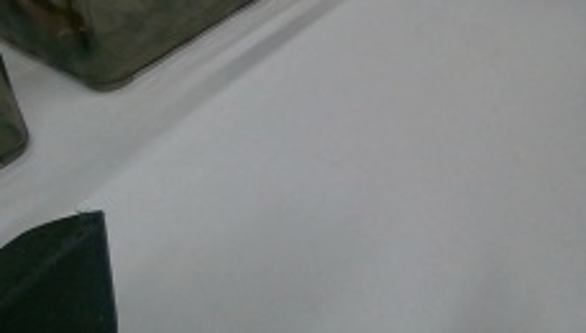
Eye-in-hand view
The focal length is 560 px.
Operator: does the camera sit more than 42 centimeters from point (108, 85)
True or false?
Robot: false
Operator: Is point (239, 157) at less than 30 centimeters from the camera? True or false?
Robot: true
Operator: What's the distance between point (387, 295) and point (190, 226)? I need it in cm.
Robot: 6.5 centimeters
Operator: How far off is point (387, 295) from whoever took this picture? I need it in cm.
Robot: 15.9 centimeters
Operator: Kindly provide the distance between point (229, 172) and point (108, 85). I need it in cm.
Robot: 6.3 centimeters
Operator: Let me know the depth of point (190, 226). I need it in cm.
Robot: 17.6 centimeters
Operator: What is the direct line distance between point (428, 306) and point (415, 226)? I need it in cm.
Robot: 3.0 centimeters
